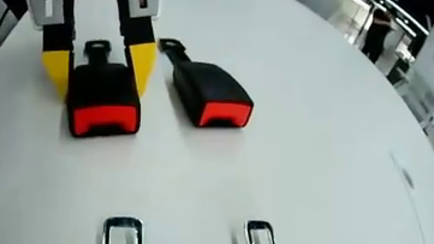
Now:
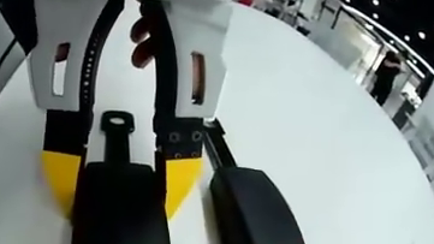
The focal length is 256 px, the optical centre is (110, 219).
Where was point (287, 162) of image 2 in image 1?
[247, 69]
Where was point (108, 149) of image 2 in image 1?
[91, 59]
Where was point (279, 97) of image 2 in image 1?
[243, 30]
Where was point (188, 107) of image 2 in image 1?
[138, 10]
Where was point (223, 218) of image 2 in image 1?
[182, 92]
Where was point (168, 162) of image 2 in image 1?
[131, 47]
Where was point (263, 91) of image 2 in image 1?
[227, 26]
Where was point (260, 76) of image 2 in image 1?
[226, 16]
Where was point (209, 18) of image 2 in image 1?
out of view
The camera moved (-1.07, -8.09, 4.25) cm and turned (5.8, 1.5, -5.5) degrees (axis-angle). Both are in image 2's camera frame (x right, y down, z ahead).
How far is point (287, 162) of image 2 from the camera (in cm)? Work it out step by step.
Match in image 1: (247, 69)
Lens distortion: too large to triangulate
Estimated depth ≈ 21.7 cm
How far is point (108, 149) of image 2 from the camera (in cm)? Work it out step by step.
Match in image 1: (91, 59)
Lens distortion: too large to triangulate
Estimated depth ≈ 18.1 cm
